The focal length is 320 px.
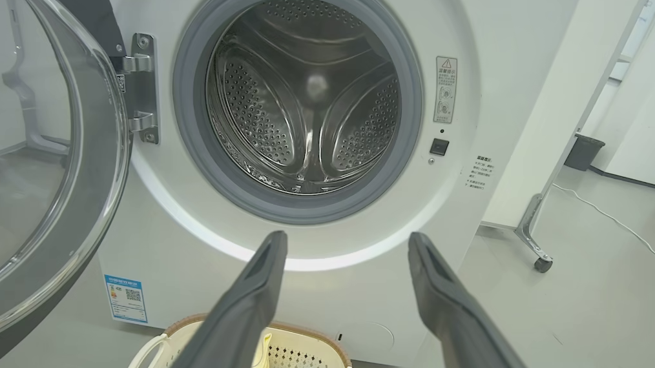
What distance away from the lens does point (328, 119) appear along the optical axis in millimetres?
773

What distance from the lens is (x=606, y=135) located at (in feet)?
9.686

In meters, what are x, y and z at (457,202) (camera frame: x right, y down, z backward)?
(0.190, 0.028, -0.453)

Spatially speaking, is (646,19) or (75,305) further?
(646,19)

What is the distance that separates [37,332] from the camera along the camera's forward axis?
1.898 ft

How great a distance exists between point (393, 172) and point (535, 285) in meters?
0.884

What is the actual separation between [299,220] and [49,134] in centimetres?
31.3

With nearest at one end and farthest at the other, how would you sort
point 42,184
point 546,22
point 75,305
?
point 42,184 < point 546,22 < point 75,305

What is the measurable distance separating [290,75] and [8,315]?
0.602 meters

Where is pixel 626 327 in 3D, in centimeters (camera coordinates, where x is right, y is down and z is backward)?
(91.7, 43.8, -87.6)

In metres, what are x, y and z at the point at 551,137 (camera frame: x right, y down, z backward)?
(0.800, -0.165, -1.087)

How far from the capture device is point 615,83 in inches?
112.77

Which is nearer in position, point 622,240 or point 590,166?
point 622,240

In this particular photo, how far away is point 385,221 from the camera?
49.1 centimetres

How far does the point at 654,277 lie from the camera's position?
1.187 m

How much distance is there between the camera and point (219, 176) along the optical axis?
482 mm

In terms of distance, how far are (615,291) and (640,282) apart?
204 mm

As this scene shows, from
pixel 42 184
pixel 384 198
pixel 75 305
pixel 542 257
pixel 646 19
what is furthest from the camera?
pixel 646 19

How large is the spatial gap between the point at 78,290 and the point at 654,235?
256.3 cm

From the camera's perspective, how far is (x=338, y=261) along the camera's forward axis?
1.698ft

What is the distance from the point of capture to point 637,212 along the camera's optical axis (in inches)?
77.80

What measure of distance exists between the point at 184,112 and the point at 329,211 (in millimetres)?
246

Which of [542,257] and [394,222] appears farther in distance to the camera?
[542,257]
